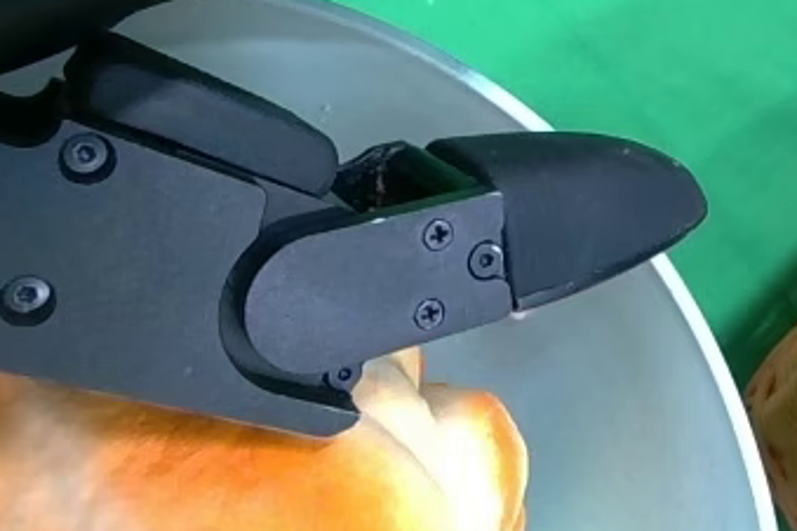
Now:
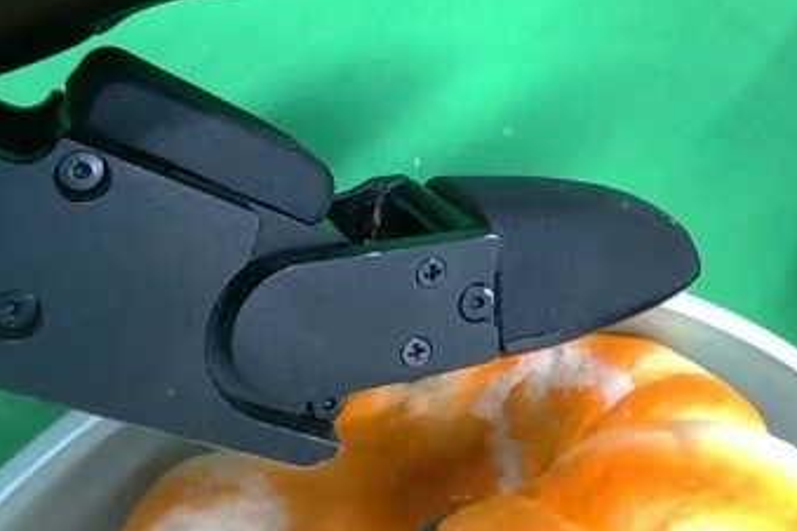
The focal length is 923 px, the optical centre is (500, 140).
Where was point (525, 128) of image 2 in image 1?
hidden
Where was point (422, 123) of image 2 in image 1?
hidden
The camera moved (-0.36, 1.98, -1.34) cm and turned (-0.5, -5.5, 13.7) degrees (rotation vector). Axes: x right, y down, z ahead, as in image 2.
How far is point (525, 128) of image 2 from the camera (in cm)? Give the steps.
In image 1: hidden, so can't triangulate
Estimated depth ≈ 26.8 cm
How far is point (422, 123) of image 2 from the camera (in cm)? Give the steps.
In image 1: hidden, so can't triangulate
Estimated depth ≈ 26.0 cm
